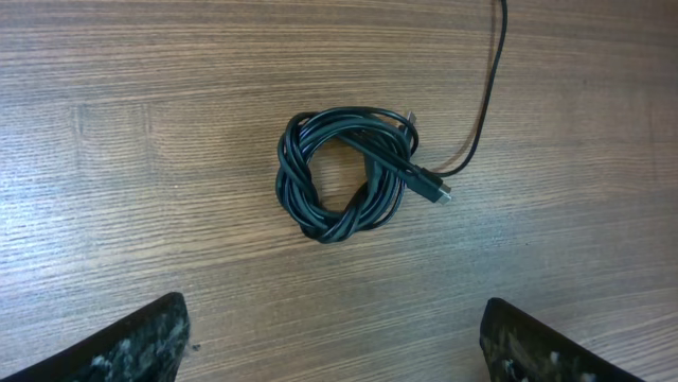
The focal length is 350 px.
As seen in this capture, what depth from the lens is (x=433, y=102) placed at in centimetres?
26.5

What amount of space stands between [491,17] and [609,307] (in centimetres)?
27.5

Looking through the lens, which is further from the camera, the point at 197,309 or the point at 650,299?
the point at 650,299

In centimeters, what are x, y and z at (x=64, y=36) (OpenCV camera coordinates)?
(-15.9, -9.0, 19.6)

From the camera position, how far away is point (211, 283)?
210 mm

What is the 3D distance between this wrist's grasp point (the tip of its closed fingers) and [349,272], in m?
0.142

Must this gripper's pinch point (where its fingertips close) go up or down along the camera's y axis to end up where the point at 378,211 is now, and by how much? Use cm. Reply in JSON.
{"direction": "up", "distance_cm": 2.1}

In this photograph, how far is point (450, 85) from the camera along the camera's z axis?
0.271 metres

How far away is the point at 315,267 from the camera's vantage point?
0.229 m

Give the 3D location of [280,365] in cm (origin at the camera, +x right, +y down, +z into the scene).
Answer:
(-3.8, 11.1, 21.8)

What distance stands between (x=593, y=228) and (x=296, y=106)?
28.2 cm

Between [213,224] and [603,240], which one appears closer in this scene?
[213,224]

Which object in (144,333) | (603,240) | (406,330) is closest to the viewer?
(144,333)

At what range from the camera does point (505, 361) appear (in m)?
0.083

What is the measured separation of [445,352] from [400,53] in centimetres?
22.6

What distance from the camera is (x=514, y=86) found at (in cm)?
29.0

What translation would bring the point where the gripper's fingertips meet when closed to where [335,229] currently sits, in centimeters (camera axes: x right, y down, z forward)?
(-0.2, -1.0, 11.8)

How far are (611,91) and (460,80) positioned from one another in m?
0.170

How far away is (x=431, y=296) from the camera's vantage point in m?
0.253

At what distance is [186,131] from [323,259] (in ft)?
0.392

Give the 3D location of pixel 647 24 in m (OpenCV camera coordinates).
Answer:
(0.313, -0.169, 0.346)

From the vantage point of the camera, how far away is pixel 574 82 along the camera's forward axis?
31.1cm

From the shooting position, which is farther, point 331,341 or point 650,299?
point 650,299

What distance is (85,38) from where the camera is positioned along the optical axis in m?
0.199

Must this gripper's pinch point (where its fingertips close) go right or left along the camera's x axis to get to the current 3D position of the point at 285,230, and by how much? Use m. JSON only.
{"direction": "left", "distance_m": 0.034}

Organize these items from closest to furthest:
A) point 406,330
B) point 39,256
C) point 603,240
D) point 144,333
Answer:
point 144,333
point 39,256
point 406,330
point 603,240

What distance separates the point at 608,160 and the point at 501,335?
0.318 m
